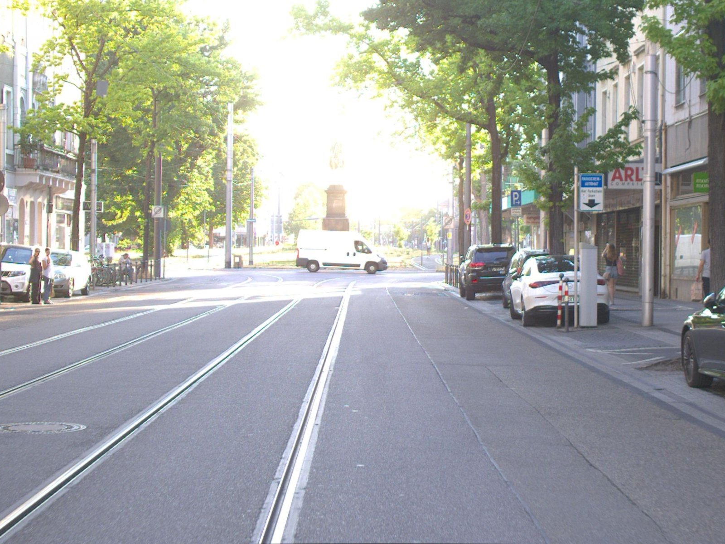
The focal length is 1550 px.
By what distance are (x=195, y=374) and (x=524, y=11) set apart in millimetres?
22942

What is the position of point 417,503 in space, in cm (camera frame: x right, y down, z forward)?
(33, 138, 933)

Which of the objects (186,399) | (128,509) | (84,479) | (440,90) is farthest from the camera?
(440,90)

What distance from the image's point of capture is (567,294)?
32.2m

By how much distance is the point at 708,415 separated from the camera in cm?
1519

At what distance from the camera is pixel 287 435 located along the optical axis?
12.6 meters

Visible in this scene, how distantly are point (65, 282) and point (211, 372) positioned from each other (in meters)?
25.4

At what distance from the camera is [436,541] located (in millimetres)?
8105

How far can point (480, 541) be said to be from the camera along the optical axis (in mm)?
8173

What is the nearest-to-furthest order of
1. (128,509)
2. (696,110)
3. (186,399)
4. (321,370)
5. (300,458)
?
(128,509)
(300,458)
(186,399)
(321,370)
(696,110)

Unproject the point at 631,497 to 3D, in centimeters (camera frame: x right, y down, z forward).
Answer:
(173, 144, 996)

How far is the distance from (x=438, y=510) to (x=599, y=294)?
874 inches

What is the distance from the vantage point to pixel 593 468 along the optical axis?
11.1 m

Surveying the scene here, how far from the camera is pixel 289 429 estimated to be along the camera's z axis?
1301 centimetres

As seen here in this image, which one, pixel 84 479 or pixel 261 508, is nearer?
pixel 261 508

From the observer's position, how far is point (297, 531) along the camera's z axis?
8.34 metres

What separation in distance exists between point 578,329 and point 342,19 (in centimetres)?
2645

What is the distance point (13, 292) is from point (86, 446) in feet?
99.4

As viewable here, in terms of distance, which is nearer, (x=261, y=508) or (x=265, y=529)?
(x=265, y=529)

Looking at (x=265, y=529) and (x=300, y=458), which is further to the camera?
(x=300, y=458)

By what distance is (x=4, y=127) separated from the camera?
194 feet

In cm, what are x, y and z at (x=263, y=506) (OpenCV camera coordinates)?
(-58, 136, 912)

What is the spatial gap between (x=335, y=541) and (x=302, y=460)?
3.08m
